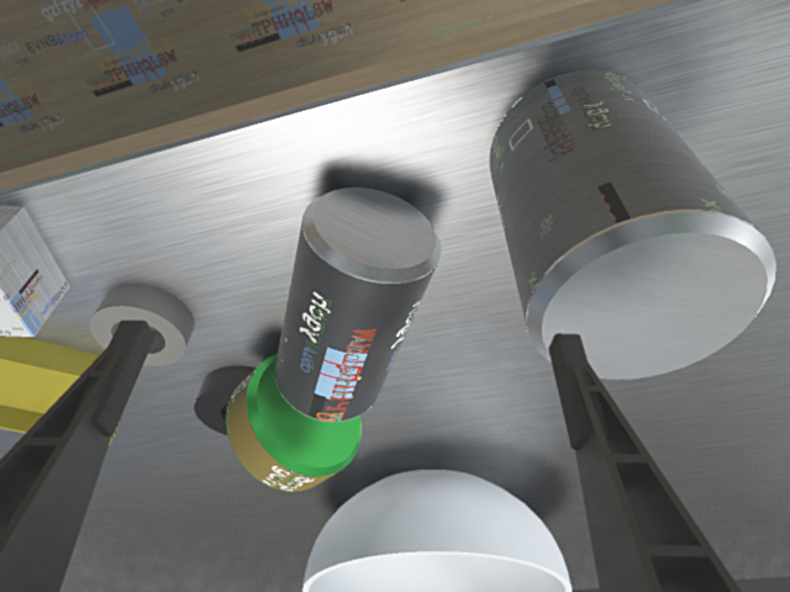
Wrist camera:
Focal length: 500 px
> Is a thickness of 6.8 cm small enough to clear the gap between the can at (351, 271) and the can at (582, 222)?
no
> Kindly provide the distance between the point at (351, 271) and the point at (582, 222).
9.5 cm
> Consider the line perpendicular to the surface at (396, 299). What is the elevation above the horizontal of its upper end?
64°
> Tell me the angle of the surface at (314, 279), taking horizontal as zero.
43°
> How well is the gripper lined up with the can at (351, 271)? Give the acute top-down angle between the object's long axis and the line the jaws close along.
76°
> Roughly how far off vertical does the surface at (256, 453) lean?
55°
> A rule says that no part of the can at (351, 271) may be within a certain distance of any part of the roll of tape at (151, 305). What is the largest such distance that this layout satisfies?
6.0 cm
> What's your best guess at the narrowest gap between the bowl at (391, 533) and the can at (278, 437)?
8.5 cm
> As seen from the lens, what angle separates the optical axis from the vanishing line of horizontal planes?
46°
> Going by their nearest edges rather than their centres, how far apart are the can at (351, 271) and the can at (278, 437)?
1.0 cm
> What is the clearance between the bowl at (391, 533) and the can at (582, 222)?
24.0 cm
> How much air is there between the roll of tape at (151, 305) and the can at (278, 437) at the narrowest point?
4.0 cm
